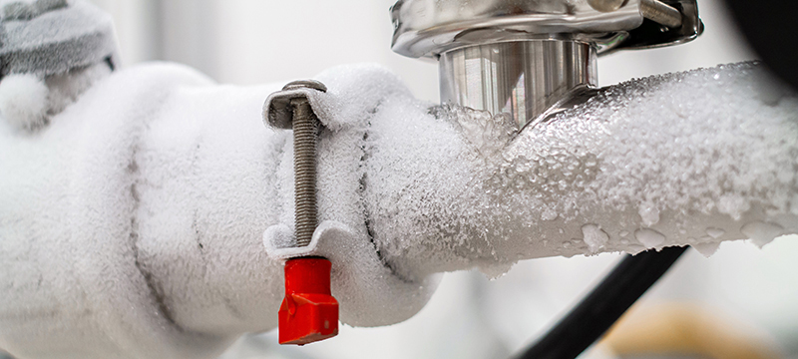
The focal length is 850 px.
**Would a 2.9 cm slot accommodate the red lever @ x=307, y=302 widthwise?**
Yes

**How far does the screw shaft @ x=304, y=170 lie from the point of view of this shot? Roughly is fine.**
23 cm

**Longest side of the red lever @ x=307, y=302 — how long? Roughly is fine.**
2 cm

